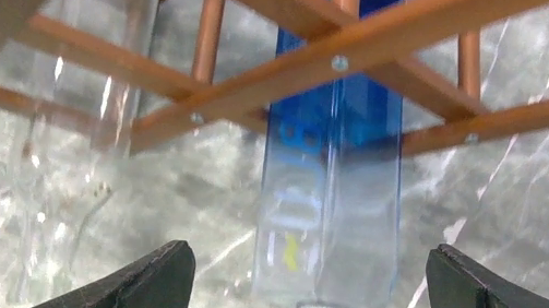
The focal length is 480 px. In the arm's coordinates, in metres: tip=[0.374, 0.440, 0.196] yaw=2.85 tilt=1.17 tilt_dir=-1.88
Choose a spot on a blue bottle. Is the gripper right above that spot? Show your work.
Blue bottle: at (332, 154)
Where the gripper would land: (313, 287)
Error right in the image ≈ 0.009 m
Error up in the image ≈ 0.064 m
Image right, in the arm's axes = (cos(yaw), sin(yaw)) = (cos(2.85), sin(2.85)) = (-0.958, 0.287)
Image up, in the arm's axes = (-sin(yaw), cos(yaw)) = (-0.287, -0.958)
Move = error right × image right + error up × image up = 0.009 × (-0.958, 0.287) + 0.064 × (-0.287, -0.958) = (-0.027, -0.059) m
New position = tip + move = (0.374, 0.440) + (-0.027, -0.059) = (0.347, 0.381) m
Length of the move = √((-0.027)² + (-0.059)²) = 0.065 m
Lined up (within 0.02 m)? 0.065 ≥ 0.02, so no
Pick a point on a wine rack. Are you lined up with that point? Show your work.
Wine rack: at (468, 18)
Where the gripper would land: (313, 287)
Error right in the image ≈ 0.054 m
Error up in the image ≈ 0.081 m
Image right, in the arm's axes = (cos(yaw), sin(yaw)) = (cos(2.85), sin(2.85)) = (-0.958, 0.287)
Image up, in the arm's axes = (-sin(yaw), cos(yaw)) = (-0.287, -0.958)
Move = error right × image right + error up × image up = 0.054 × (-0.958, 0.287) + 0.081 × (-0.287, -0.958) = (-0.075, -0.062) m
New position = tip + move = (0.374, 0.440) + (-0.075, -0.062) = (0.299, 0.378) m
Length of the move = √((-0.075)² + (-0.062)²) = 0.097 m
Lined up (within 0.02 m)? 0.097 ≥ 0.02, so no
